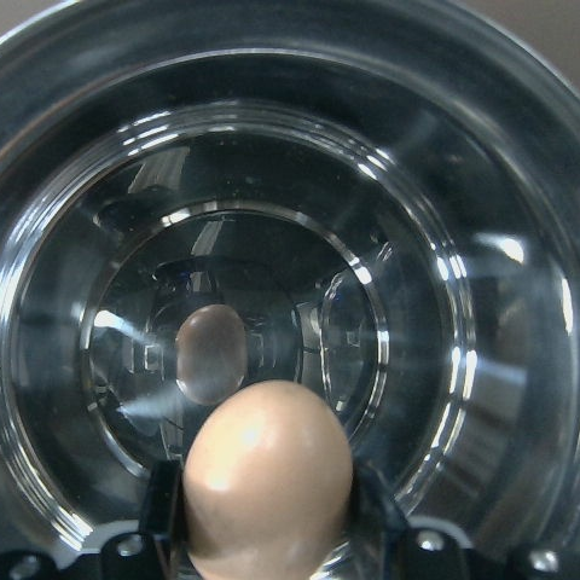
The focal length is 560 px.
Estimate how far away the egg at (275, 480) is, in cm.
13.7
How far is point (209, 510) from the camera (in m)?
0.130
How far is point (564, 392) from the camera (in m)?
0.190
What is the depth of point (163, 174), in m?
0.222
